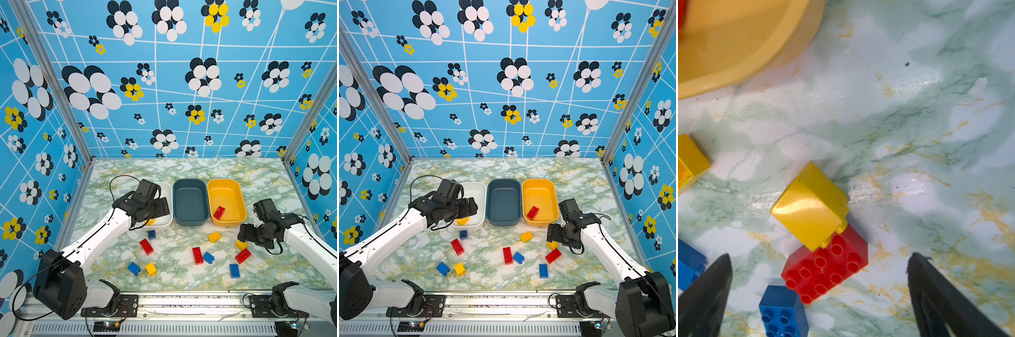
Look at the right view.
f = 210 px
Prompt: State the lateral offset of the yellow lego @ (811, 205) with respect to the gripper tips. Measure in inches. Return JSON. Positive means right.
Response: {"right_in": -0.1}

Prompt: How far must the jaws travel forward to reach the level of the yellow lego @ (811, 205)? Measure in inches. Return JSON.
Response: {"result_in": 1.4}

